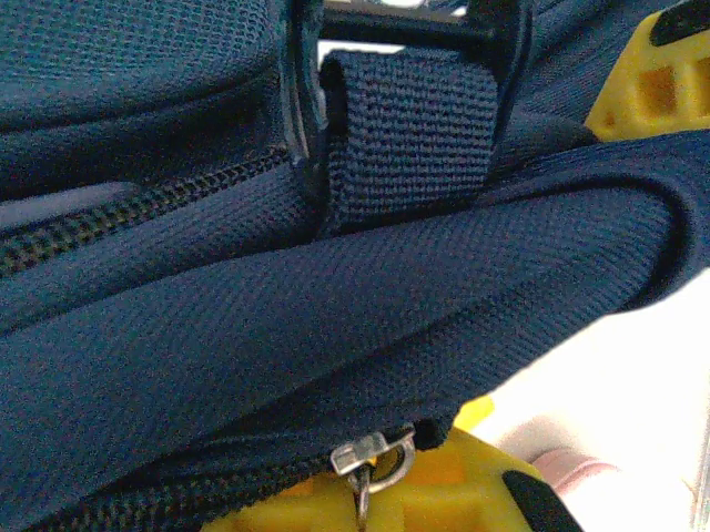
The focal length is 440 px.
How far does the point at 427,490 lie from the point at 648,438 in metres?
0.172

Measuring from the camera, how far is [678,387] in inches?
7.50

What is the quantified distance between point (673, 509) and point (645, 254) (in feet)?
0.580

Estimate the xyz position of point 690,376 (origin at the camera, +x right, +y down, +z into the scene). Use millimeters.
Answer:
(150, 50, 193)

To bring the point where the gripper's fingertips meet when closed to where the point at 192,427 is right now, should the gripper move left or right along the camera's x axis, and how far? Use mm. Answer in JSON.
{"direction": "left", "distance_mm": 19}

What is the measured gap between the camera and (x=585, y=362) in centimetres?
18.7

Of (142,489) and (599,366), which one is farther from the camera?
(599,366)

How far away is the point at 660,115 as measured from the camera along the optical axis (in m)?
0.086

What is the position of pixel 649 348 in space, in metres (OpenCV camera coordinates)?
(0.131, 0.037, 0.193)

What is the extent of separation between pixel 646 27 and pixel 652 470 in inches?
6.97

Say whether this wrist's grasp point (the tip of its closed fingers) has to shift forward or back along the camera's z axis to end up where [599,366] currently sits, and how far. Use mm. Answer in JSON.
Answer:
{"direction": "forward", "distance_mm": 94}

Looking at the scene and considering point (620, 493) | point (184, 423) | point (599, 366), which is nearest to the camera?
point (184, 423)

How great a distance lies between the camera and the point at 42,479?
1.73 inches

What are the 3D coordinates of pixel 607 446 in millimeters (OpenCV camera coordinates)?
(104, 75, 179)

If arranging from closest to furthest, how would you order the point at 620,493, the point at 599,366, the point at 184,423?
the point at 184,423 → the point at 620,493 → the point at 599,366

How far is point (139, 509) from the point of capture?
51mm

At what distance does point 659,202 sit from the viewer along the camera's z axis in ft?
0.199

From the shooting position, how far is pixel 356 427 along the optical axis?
0.056 metres

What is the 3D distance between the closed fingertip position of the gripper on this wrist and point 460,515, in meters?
0.037

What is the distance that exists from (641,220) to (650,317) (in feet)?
0.554

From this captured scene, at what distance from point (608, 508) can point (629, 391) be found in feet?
0.195

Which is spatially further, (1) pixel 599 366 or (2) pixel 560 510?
(1) pixel 599 366

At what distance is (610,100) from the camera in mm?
94

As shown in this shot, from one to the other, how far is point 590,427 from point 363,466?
156mm

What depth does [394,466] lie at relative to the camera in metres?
0.067

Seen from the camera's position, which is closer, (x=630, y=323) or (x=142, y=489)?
(x=142, y=489)

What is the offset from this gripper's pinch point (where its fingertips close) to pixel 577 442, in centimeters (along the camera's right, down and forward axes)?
(8.9, 3.8, 8.4)
